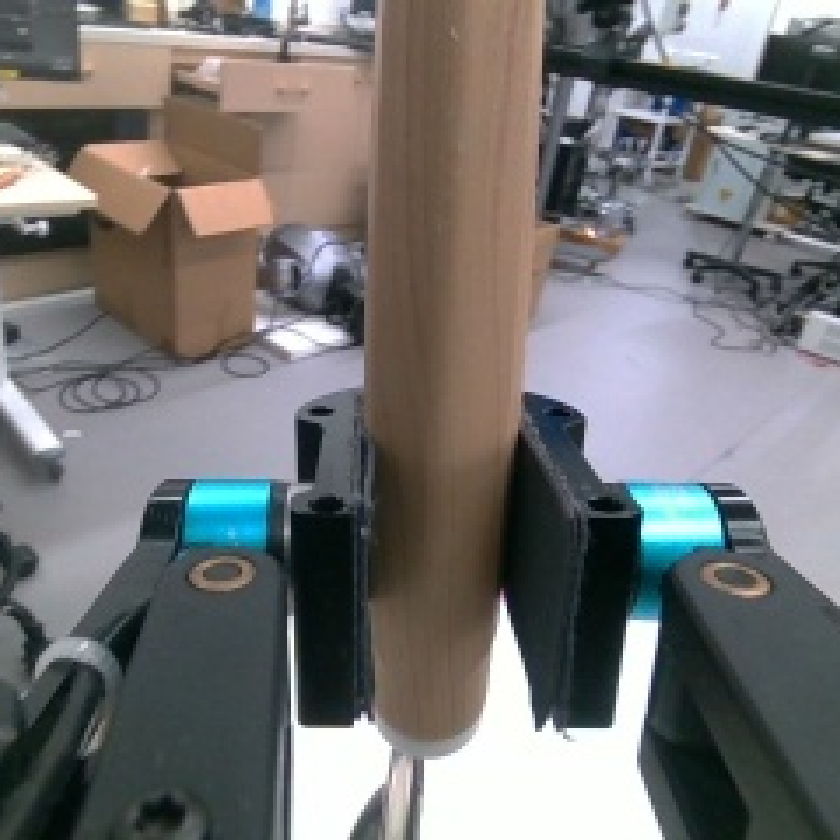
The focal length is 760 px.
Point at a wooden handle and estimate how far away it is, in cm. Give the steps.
Pixel: (467, 351)
Opposite edges: (370, 372), (520, 380)
Size in pixels = sqrt((520 - 370)**2 + (380 - 372)**2) = 150 px
Actual size ~ 1.8 cm
Distance from the camera = focal length * actual size / size in pixels = 760 * 1.8 / 150 = 9.1 cm
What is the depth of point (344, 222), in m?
3.267
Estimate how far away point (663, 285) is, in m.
3.510
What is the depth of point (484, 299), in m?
0.084
